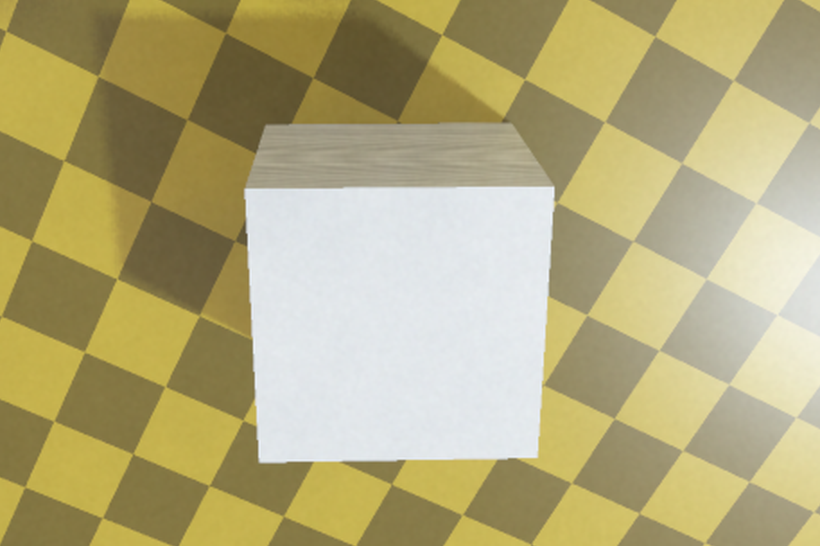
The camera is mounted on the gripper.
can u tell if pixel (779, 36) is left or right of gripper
Right.
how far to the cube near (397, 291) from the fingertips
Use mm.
56 millimeters.
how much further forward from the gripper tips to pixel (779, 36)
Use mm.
107 millimeters.
